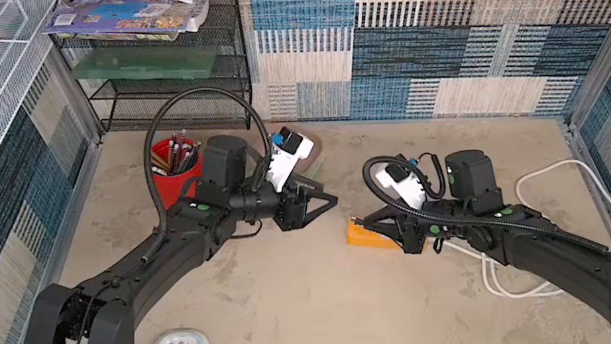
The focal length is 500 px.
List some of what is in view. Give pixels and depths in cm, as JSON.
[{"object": "green folder in shelf", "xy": [102, 62], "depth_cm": 100.8}, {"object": "colourful magazine on shelf", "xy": [162, 16], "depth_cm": 83.0}, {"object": "black wire mesh shelf", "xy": [200, 77], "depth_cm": 95.1}]
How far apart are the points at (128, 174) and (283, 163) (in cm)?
54.4
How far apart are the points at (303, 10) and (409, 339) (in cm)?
67.6
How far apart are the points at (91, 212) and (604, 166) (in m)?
1.155
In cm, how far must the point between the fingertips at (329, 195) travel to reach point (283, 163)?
11.7
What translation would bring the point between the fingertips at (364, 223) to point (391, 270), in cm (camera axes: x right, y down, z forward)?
6.4, 10.6, 12.9
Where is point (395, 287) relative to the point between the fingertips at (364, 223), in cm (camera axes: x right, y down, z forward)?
6.9, 13.4, 10.9
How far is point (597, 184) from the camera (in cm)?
112.6
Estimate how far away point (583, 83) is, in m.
1.192
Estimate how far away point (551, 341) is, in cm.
89.3
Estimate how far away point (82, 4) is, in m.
0.918
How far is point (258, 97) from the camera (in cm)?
121.0
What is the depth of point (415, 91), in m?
1.215
